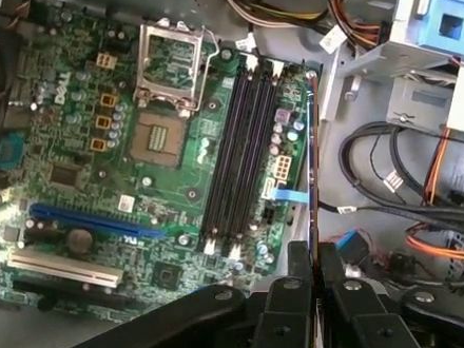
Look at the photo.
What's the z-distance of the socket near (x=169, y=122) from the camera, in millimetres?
339 mm
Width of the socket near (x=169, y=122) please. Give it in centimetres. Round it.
4 cm
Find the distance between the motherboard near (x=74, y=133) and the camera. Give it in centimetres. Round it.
34 cm
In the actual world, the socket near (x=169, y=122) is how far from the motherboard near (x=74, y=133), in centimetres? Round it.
8 cm
